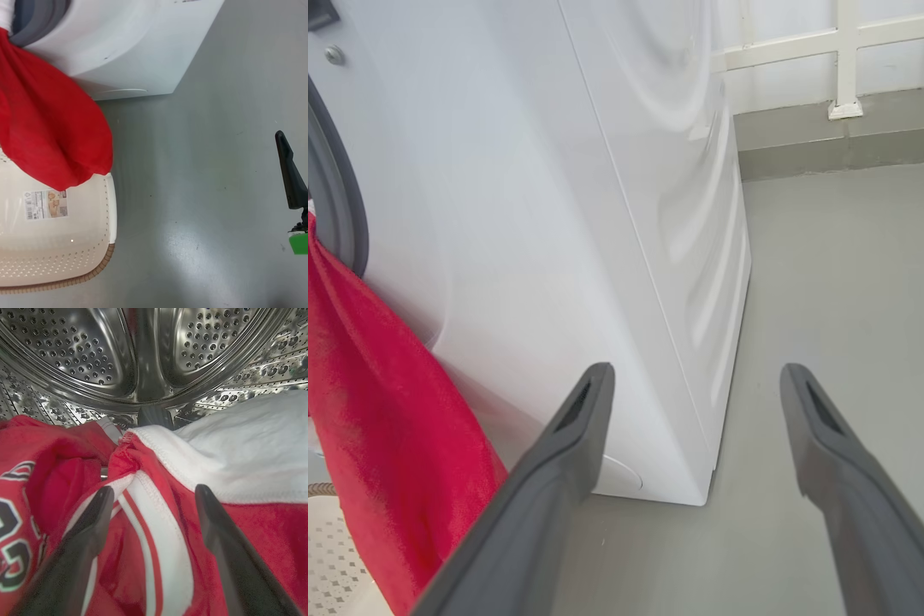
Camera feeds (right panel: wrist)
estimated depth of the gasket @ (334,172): 26 centimetres
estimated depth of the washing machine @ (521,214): 21 centimetres
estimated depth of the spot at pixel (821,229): 70 centimetres
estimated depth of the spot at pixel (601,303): 23 centimetres
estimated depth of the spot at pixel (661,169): 29 centimetres
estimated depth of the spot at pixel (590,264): 22 centimetres
